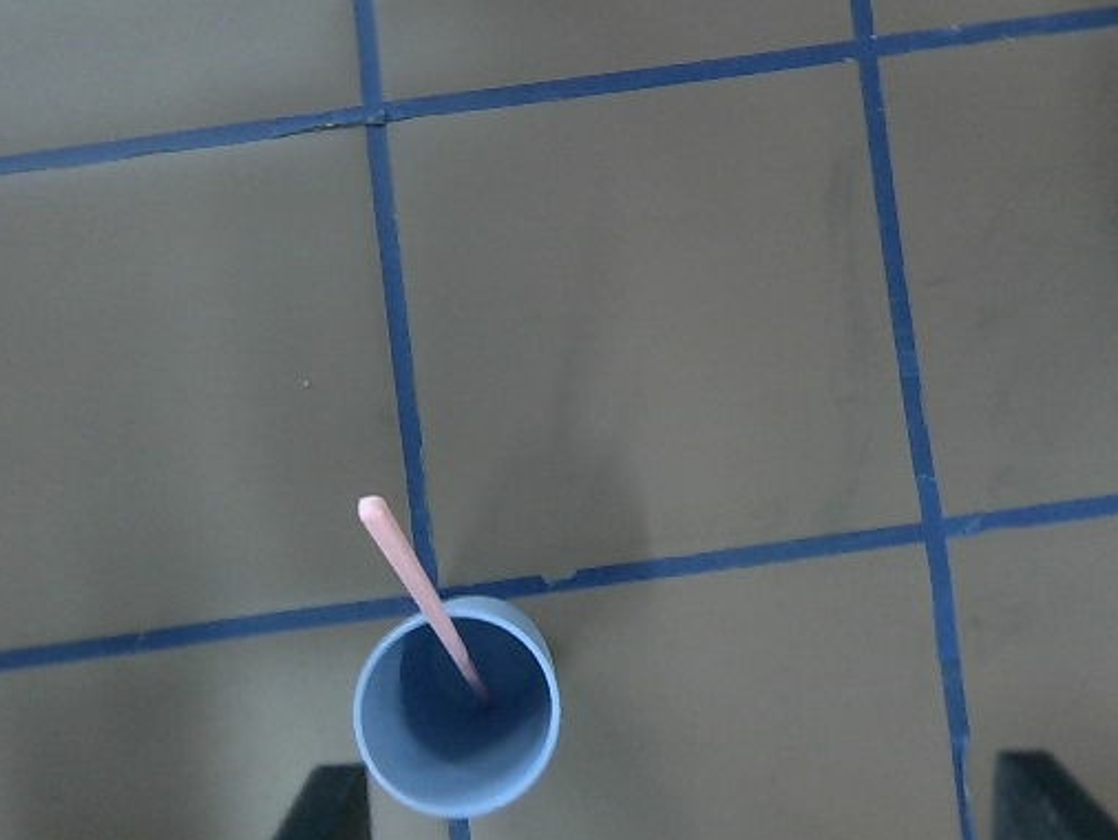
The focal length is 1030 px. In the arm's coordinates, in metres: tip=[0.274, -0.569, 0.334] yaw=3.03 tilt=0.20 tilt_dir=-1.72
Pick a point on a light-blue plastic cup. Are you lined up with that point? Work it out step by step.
Light-blue plastic cup: at (454, 754)
Where the gripper would land: (623, 587)
Gap right in the image ≈ -0.075 m
Gap up in the image ≈ -0.066 m
Image right, in the arm's axes = (cos(yaw), sin(yaw)) = (cos(3.03), sin(3.03)) = (-0.994, 0.111)
Image up, in the arm's axes = (-sin(yaw), cos(yaw)) = (-0.111, -0.994)
Move = gap right * image right + gap up * image up = -0.075 * (-0.994, 0.111) + (-0.066) * (-0.111, -0.994) = (0.082, 0.057) m
Goal = tip + move = (0.274, -0.569) + (0.082, 0.057) = (0.356, -0.512) m
Length of the move = sqrt(0.082^2 + 0.057^2) = 0.100 m
Lined up (within 0.02 m)? 0.100 >= 0.02, so no
